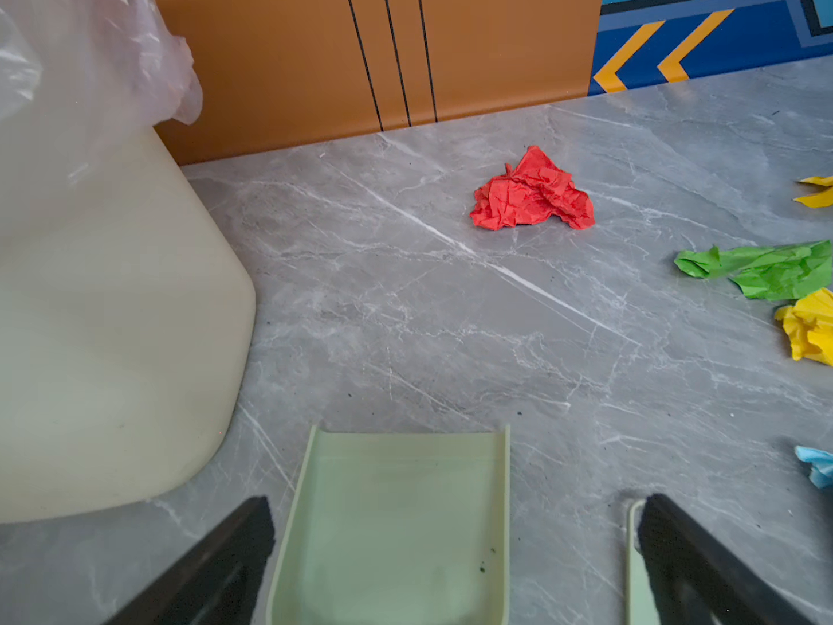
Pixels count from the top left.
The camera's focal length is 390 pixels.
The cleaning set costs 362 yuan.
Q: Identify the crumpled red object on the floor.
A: a crumpled piece of paper
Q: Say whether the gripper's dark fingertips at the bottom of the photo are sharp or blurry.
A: blurry
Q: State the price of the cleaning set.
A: 362 yuan
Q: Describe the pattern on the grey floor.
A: marble-like white veins
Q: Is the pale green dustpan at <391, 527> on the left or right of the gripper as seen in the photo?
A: left
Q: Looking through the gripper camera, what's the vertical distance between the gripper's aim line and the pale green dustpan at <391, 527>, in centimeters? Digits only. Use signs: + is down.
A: 12.6
